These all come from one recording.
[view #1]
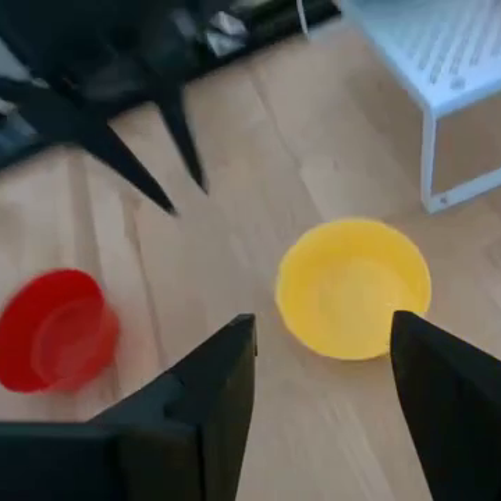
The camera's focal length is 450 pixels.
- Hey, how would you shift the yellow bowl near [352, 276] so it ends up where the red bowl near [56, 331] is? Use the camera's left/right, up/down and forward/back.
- left by 28.8 cm; down by 5.9 cm; forward by 5.5 cm
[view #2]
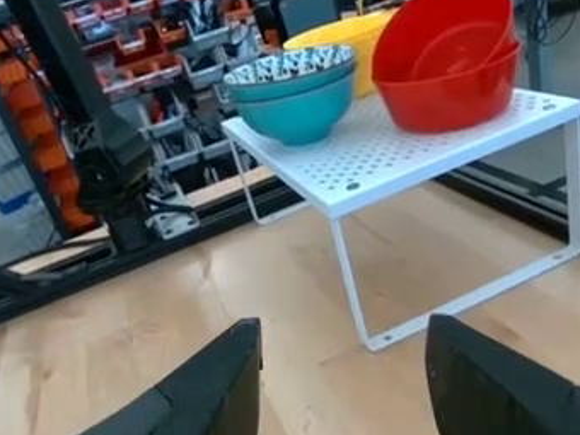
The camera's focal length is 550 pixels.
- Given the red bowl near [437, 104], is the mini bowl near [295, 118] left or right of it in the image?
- left
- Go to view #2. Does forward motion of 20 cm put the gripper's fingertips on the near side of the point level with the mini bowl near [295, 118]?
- yes
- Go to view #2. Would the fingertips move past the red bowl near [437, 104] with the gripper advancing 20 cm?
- no
